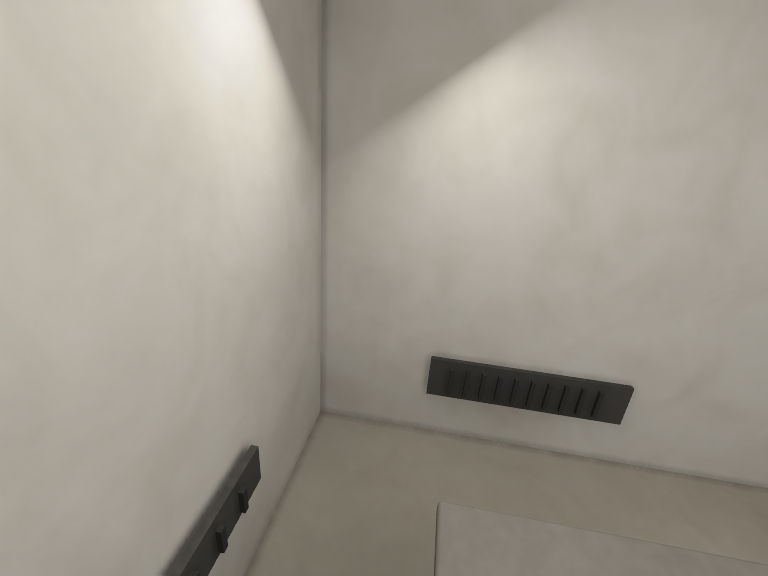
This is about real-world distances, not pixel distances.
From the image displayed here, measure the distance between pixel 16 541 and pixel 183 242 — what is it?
63.1 centimetres

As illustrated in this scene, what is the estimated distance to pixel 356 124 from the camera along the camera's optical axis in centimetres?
182.2

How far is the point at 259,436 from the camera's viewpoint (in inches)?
62.61

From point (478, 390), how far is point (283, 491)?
1.190m

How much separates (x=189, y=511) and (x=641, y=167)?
2.159 m

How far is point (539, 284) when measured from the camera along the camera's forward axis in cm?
197.5

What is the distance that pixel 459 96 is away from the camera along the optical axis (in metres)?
1.707

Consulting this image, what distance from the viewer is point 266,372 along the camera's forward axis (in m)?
1.577

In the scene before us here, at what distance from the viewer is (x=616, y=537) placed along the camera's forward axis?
1066 millimetres

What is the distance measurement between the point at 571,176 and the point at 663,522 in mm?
1818

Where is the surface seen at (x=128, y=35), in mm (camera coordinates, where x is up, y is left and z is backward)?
(475, 480, -724)

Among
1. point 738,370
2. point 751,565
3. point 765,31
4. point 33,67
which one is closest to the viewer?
point 33,67

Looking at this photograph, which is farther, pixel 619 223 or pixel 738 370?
pixel 738 370

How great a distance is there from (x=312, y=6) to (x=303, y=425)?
2038 millimetres

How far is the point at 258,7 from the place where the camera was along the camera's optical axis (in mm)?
1160

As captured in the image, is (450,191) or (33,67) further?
(450,191)

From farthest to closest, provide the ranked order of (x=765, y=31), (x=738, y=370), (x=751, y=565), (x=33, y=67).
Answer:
(x=738, y=370)
(x=765, y=31)
(x=751, y=565)
(x=33, y=67)

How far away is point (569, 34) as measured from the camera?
5.109ft

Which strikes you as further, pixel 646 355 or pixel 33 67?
pixel 646 355

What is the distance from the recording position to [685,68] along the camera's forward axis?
1539mm

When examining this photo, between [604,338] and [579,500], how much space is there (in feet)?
2.879

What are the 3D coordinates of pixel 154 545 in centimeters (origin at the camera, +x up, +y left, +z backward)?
(-66.7, 59.5, -99.8)

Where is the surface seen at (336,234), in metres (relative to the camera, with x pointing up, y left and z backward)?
(0.285, 0.253, -2.051)
